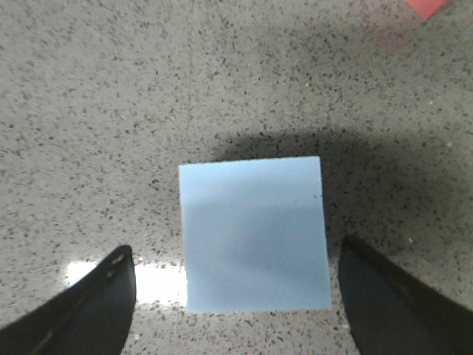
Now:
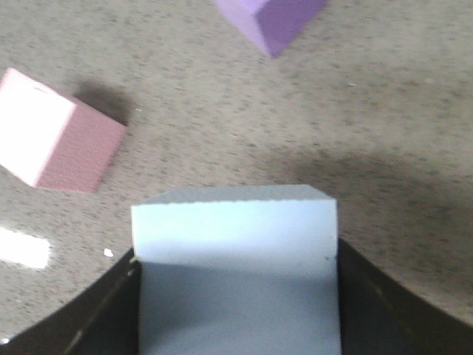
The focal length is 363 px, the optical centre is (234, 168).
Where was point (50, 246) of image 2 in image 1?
out of view
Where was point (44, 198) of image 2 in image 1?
out of view
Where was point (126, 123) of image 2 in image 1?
out of view
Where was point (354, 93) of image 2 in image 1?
out of view
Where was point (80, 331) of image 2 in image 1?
on the gripper
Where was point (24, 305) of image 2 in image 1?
out of view
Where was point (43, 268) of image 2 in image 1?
out of view
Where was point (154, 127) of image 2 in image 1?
out of view
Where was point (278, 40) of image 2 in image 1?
out of view
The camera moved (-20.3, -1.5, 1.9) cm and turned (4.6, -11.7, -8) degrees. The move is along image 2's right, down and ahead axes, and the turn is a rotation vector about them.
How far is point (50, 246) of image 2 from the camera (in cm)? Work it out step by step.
Same point in image 1: out of view, so can't triangulate
Depth by eye ≈ 29.1 cm
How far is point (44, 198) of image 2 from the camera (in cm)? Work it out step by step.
Same point in image 1: out of view, so can't triangulate
Depth by eye ≈ 29.9 cm
